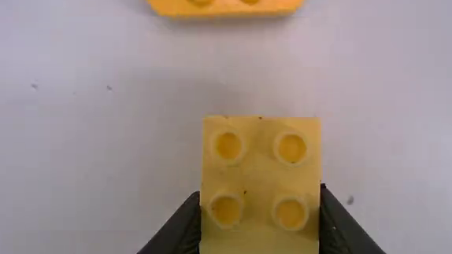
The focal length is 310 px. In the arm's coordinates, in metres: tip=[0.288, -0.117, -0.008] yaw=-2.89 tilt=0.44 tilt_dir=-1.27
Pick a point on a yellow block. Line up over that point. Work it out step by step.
Yellow block: at (260, 195)
Where the gripper would land: (260, 206)
Error right in the picture ≈ 0.001 m
Error up in the picture ≈ 0.007 m
Picture right, in the arm's axes = (cos(yaw), sin(yaw)) = (cos(-2.89), sin(-2.89)) = (-0.969, -0.249)
Picture up, in the arm's axes = (-sin(yaw), cos(yaw)) = (0.249, -0.969)
Move = error right × picture right + error up × picture up = 0.001 × (-0.969, -0.249) + 0.007 × (0.249, -0.969) = (0.001, -0.007) m
Goal = tip + move = (0.288, -0.117) + (0.001, -0.007) = (0.289, -0.124) m
Length of the move = √(0.001² + (-0.007)²) = 0.007 m
Lined up before moving (within 0.02 m)? 0.007 < 0.02, so yes
